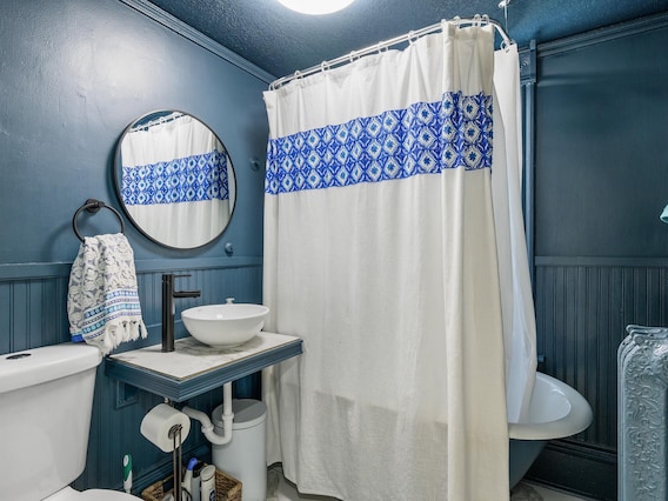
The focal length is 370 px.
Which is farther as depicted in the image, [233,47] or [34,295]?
[233,47]

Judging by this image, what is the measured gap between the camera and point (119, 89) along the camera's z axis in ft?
5.25

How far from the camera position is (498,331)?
149cm

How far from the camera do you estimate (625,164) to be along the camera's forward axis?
2.02m

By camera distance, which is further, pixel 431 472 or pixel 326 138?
pixel 326 138

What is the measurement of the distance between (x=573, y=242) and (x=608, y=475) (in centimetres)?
126

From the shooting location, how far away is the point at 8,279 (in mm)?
1245

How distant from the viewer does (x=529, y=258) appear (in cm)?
221

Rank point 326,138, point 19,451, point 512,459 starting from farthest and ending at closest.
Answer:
point 326,138 → point 512,459 → point 19,451

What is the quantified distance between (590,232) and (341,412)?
169 centimetres

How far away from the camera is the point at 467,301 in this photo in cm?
151

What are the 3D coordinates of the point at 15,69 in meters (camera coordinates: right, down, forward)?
(-1.15, -0.65, 1.28)

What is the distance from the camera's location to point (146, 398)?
66.1 inches

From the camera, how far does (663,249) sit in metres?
1.94

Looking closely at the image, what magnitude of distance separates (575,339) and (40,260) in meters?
2.64

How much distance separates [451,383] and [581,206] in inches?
54.3

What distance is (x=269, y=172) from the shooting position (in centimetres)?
214

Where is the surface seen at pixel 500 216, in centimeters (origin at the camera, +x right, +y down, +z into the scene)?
(75, -15, 168)

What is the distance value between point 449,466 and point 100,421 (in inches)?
57.0

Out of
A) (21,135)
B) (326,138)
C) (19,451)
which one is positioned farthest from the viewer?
(326,138)

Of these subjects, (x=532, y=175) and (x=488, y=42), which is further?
(x=532, y=175)

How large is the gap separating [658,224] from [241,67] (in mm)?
2469

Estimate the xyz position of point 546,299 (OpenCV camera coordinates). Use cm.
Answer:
(125, 29, 220)
